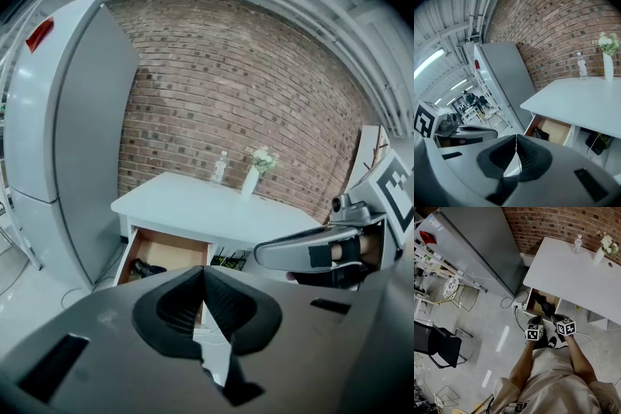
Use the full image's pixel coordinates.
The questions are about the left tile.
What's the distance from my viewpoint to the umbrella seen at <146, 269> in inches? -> approx. 14.3 in
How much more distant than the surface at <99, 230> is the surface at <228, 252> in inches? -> approx. 17.8 in
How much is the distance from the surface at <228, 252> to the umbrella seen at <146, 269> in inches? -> approx. 32.5 in
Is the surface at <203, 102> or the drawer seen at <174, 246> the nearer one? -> the drawer seen at <174, 246>
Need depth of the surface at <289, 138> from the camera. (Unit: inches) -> approx. 30.0 in
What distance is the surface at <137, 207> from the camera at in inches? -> approx. 12.3 in
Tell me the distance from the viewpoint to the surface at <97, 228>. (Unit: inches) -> approx. 23.0 in
